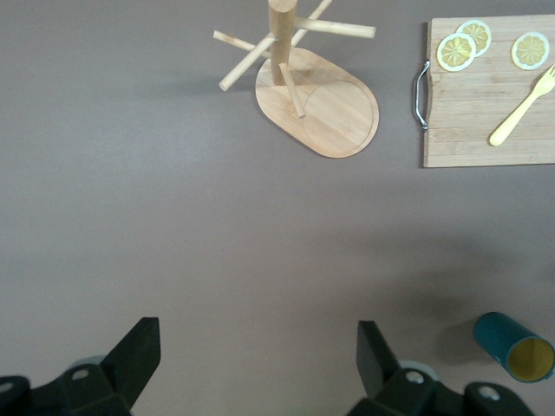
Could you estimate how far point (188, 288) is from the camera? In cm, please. Roughly 61.5 cm
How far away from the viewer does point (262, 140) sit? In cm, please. Roughly 57.8 cm
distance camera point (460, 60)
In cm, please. Roughly 54.3 cm
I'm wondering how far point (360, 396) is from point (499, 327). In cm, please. Roughly 28.8 cm
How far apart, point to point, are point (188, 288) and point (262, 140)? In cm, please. Roughly 29.8 cm
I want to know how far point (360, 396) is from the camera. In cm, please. Roughly 65.4 cm
